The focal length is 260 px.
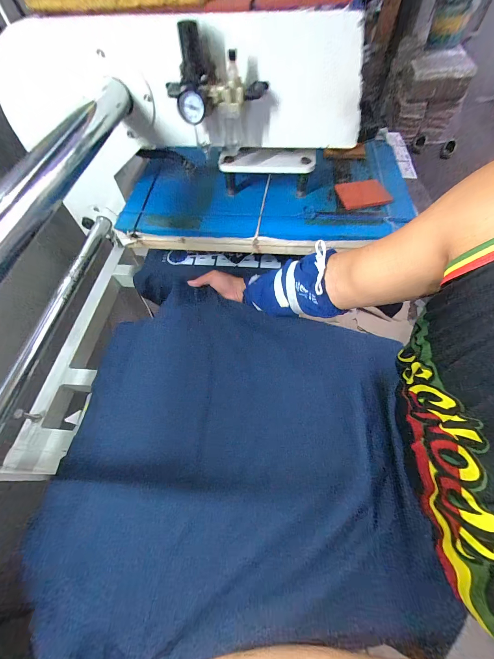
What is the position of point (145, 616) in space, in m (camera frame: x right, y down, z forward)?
(-0.128, 0.364, 0.328)

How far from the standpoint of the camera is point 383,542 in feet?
1.18

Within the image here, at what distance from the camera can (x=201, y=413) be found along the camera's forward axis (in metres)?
0.47

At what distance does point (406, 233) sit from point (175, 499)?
1.560 ft

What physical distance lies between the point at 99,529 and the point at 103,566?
45 millimetres

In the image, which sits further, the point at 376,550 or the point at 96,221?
the point at 96,221

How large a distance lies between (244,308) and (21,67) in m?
0.53

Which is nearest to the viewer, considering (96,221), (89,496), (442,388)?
(442,388)

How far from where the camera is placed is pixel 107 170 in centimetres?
54.8

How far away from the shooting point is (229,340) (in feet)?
1.73

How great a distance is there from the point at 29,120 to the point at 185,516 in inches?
29.53

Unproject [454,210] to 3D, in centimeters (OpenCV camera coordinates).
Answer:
(19.0, -10.9, 23.6)

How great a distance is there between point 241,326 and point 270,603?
0.41 metres

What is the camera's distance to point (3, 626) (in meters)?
0.47

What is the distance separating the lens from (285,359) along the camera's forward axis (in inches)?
20.14

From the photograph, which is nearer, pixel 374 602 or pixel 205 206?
pixel 374 602

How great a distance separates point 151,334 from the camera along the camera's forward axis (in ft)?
1.76

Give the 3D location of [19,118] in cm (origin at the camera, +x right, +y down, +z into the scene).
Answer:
(-42.5, -39.5, 48.3)

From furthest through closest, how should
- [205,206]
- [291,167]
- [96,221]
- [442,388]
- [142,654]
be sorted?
1. [96,221]
2. [205,206]
3. [291,167]
4. [142,654]
5. [442,388]

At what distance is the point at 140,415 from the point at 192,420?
0.09m

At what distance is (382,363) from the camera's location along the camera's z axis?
1.570 feet

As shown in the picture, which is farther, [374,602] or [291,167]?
[291,167]

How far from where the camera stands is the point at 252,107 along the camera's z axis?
0.41 m
